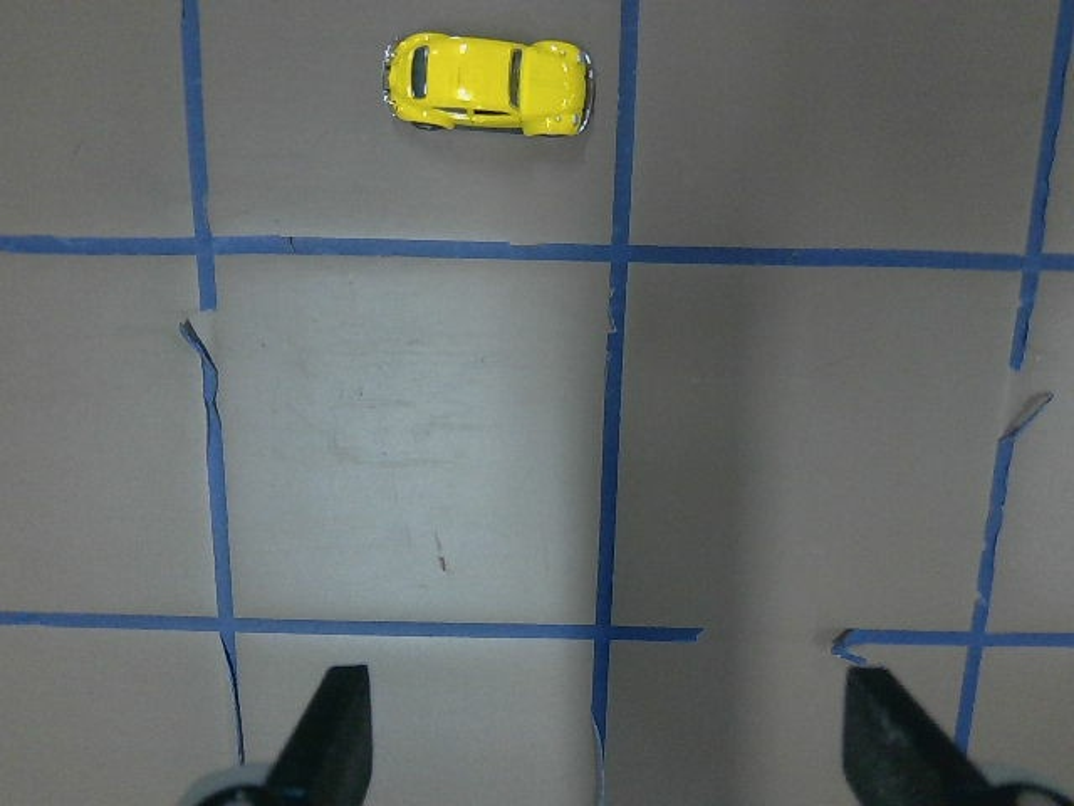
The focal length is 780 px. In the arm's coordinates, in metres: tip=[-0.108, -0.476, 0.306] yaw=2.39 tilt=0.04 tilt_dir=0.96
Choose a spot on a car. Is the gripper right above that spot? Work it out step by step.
Car: at (445, 83)
Going straight down, the gripper lands at: (562, 421)
Gap right in the picture ≈ -0.059 m
Gap up in the picture ≈ 0.187 m
Picture right, in the arm's axes = (cos(yaw), sin(yaw)) = (cos(2.39), sin(2.39)) = (-0.731, 0.683)
Picture up, in the arm's axes = (-sin(yaw), cos(yaw)) = (-0.683, -0.731)
Move = gap right · picture right + gap up · picture up = -0.059 · (-0.731, 0.683) + 0.187 · (-0.683, -0.731) = (-0.085, -0.177) m
Goal = tip + move = (-0.108, -0.476) + (-0.085, -0.177) = (-0.193, -0.653) m
Distance to move = √((-0.085)² + (-0.177)²) = 0.196 m
Lined up (within 0.02 m)? 0.196 ≥ 0.02, so no
